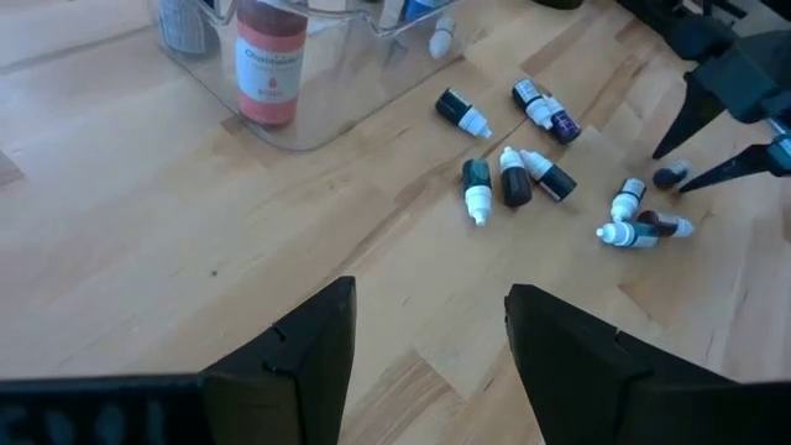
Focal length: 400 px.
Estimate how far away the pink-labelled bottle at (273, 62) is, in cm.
21.5
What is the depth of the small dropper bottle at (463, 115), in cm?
30.0
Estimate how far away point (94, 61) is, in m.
0.243
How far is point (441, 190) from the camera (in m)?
0.277
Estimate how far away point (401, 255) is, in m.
0.243
